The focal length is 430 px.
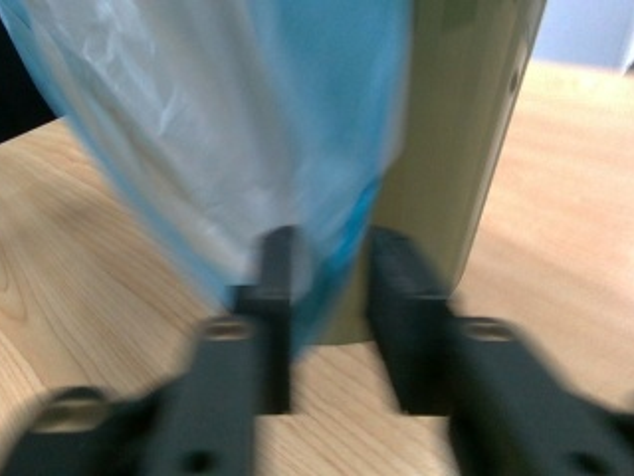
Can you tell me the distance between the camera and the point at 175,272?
0.270 meters

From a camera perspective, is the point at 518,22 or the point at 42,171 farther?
the point at 42,171

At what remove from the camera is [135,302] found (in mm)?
253

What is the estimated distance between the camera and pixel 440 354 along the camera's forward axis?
8.0 cm

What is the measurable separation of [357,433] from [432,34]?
0.500 feet

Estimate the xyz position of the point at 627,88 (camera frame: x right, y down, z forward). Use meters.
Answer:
(0.270, -0.131, 0.388)

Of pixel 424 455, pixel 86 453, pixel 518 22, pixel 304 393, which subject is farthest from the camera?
pixel 304 393

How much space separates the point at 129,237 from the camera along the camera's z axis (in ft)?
0.997

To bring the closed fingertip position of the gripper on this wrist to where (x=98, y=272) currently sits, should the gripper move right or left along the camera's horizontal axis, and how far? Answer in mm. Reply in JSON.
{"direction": "left", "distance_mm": 148}

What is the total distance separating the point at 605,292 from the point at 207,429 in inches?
9.22

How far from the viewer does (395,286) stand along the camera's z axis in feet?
0.276

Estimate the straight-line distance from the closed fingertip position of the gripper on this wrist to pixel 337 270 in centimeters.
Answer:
0.7

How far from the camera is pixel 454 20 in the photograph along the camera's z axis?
121mm

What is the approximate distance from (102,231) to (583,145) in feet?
1.191

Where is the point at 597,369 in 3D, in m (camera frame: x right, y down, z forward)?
(0.122, 0.058, 0.194)

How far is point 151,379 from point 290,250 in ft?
0.503

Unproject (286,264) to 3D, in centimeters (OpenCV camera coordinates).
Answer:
(-0.7, 0.6, 9.0)

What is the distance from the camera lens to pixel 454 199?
165 millimetres

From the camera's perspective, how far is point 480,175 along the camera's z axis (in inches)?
6.50

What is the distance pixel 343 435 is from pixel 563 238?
17.1cm

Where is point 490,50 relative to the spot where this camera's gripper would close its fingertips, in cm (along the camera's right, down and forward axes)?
(4.8, -6.2, 1.6)

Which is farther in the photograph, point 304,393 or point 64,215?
point 64,215

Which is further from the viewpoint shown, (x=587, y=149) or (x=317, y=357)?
(x=587, y=149)

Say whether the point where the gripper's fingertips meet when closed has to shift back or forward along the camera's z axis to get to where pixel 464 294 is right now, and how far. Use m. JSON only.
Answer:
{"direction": "forward", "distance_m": 0.120}

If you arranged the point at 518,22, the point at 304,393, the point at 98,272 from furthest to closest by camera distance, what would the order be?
1. the point at 98,272
2. the point at 304,393
3. the point at 518,22

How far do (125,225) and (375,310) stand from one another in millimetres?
271

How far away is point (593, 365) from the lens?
0.641 ft
